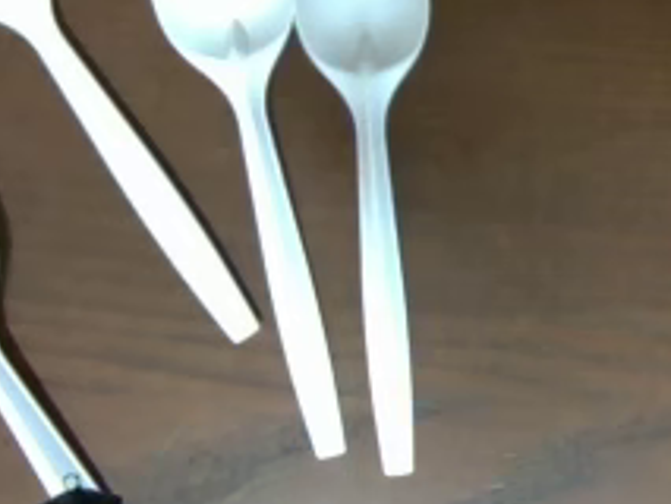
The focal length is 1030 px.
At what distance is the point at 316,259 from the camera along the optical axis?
29.9 centimetres

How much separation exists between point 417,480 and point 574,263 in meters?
0.07

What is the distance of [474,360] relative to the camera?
0.967ft

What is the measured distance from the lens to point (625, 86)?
0.953 feet

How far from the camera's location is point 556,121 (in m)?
0.29

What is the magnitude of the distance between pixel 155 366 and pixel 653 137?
0.503 ft

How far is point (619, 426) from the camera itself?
29.0cm

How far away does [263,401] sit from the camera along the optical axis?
0.987ft

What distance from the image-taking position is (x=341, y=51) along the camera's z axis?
0.29 meters

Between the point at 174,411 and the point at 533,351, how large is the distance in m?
0.10

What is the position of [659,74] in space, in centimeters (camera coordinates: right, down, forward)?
(9.4, -5.2, 28.9)

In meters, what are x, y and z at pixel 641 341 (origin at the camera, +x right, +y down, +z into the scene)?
(0.088, 0.027, 0.290)

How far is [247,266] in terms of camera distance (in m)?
0.30

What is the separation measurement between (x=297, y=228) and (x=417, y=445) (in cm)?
7.0

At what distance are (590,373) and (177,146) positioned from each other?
0.434ft

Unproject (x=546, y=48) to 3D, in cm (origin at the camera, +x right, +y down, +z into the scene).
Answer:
(6.1, -5.9, 29.3)

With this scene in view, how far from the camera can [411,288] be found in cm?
29.7
